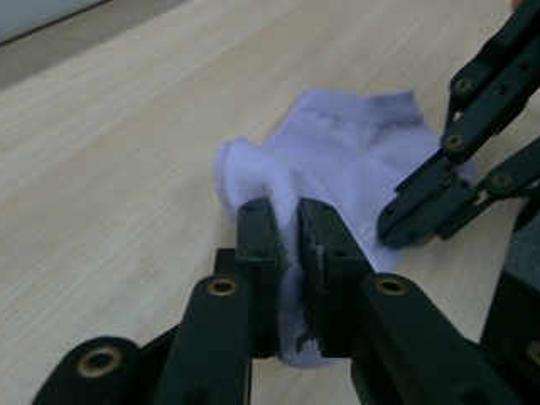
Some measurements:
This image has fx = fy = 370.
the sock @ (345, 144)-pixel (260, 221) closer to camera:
Pixel (260, 221).
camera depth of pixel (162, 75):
21 centimeters.
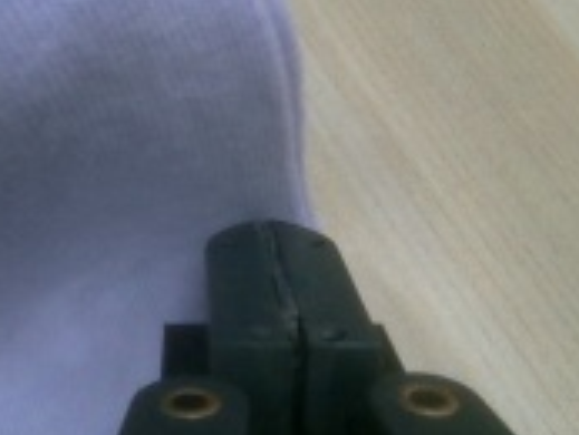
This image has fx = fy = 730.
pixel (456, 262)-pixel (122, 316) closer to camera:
Pixel (122, 316).
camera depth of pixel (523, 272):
12 centimeters.
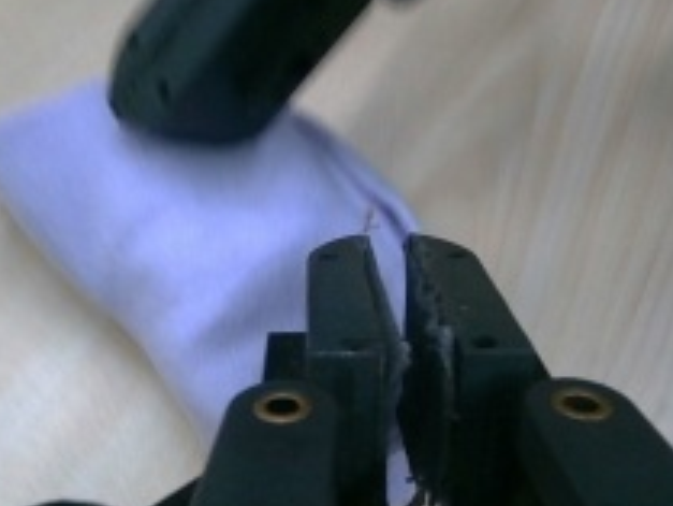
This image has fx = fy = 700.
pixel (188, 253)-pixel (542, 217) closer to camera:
Pixel (188, 253).
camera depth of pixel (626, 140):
18 centimeters.
